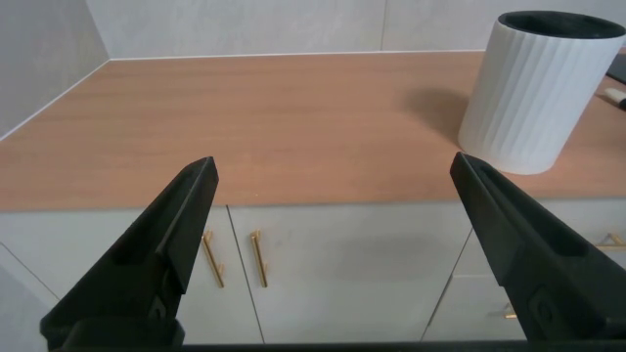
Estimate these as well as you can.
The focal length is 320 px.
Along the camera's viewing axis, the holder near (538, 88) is 15.5 in out.
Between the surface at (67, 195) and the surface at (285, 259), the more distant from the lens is the surface at (285, 259).
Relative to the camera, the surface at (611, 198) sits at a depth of 19.1 in.
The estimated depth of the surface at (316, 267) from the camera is 22.6 in.
